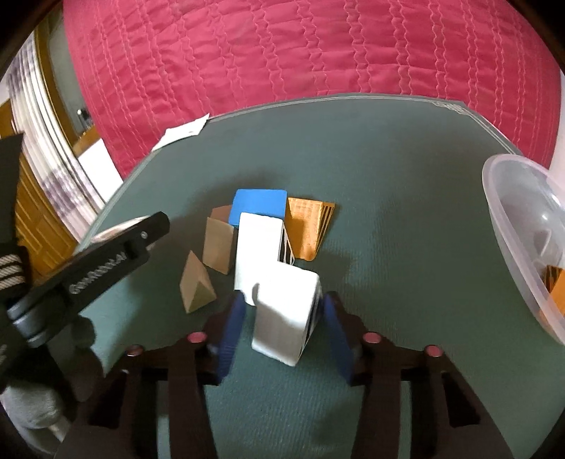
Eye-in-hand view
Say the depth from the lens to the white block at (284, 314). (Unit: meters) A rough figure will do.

0.10

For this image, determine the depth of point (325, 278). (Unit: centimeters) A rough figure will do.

14

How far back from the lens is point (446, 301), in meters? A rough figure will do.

0.10

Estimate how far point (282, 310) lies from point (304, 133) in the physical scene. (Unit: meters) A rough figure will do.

0.26

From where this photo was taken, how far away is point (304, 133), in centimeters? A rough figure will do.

28

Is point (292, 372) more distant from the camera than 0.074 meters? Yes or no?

yes

